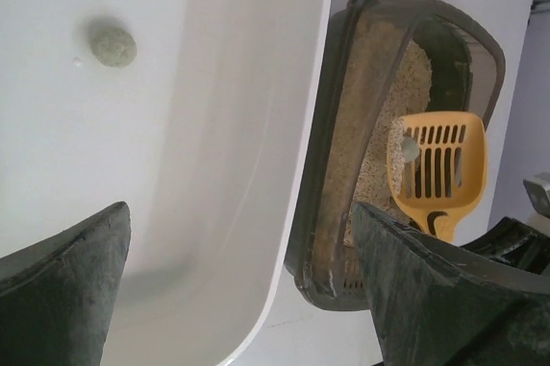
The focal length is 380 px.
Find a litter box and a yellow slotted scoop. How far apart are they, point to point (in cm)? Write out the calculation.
Litter box: at (467, 61), depth: about 49.0 cm
Yellow slotted scoop: at (437, 187), depth: about 41.4 cm
Difference in the image plane: about 18.1 cm
Depth difference = 49.0 - 41.4 = 7.6 cm
Distance = sqrt(difference in the image plane^2 + depth difference^2) = sqrt(18.1^2 + 7.6^2) = 19.6 cm
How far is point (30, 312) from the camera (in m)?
0.082
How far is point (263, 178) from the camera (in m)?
0.331
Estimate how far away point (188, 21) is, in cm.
32.7
